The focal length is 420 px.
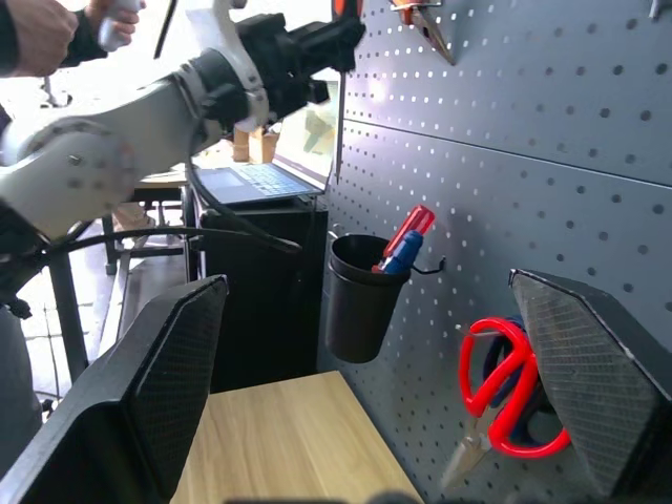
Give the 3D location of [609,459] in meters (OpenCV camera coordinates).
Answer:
(0.047, 0.035, 0.070)

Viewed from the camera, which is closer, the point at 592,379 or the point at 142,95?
the point at 592,379

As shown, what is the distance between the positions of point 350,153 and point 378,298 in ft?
0.91

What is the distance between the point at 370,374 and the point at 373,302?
8.69 inches

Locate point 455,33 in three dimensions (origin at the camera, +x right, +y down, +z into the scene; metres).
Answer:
(0.108, -0.192, 0.358)

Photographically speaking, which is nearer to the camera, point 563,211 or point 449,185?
point 563,211

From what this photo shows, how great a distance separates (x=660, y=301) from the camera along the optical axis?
0.22m

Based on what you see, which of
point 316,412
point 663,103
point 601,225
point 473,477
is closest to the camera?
point 663,103

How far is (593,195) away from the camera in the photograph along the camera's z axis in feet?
0.81

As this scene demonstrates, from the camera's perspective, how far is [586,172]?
0.25m

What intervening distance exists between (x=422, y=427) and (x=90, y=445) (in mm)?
448

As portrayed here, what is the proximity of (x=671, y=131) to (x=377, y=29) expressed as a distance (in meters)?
0.37

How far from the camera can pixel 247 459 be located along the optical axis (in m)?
0.50

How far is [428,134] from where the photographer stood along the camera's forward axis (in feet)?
1.33

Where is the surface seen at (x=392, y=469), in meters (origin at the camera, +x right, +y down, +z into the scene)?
(0.074, 0.263, 0.496)

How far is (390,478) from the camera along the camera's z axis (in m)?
0.48

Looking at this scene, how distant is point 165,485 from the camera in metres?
0.07

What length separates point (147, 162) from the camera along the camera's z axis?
0.24 m

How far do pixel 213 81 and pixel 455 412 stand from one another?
1.147 feet

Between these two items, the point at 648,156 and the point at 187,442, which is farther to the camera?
the point at 648,156

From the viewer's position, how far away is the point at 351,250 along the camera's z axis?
0.43 m

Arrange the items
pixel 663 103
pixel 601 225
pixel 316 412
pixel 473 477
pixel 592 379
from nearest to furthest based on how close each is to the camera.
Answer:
1. pixel 592 379
2. pixel 663 103
3. pixel 601 225
4. pixel 473 477
5. pixel 316 412

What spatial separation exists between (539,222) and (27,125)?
0.31 meters
